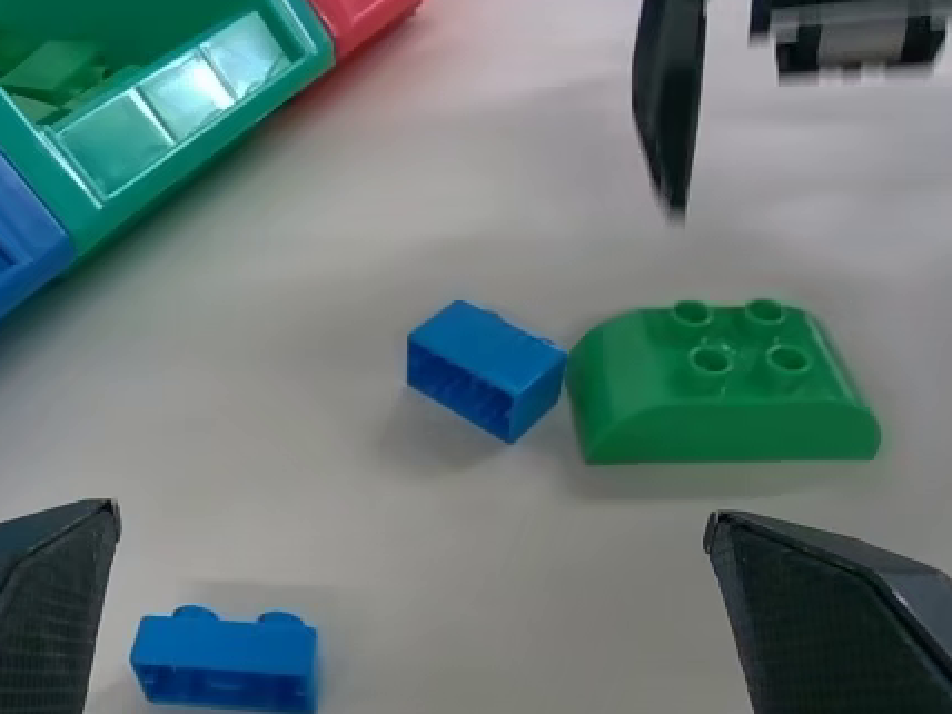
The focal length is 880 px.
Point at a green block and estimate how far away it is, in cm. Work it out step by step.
Position in the image: (688, 383)
Endpoints: (568, 383), (850, 379)
Span in pixels = sqrt((850 - 568)**2 + (383 - 379)**2) = 282 px
Actual span ~ 5.8 cm
Distance from the camera = focal length * actual span / span in pixels = 880 * 5.8 / 282 = 18.1 cm
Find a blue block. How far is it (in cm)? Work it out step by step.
Position in the image: (483, 368)
Endpoints: (418, 329), (553, 406)
Span in pixels = sqrt((553 - 418)**2 + (406 - 329)**2) = 155 px
Actual span ~ 3.6 cm
Distance from the camera = focal length * actual span / span in pixels = 880 * 3.6 / 155 = 20.4 cm
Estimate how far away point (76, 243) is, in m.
0.220
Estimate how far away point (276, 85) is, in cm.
27.2
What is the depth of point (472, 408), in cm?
20.1
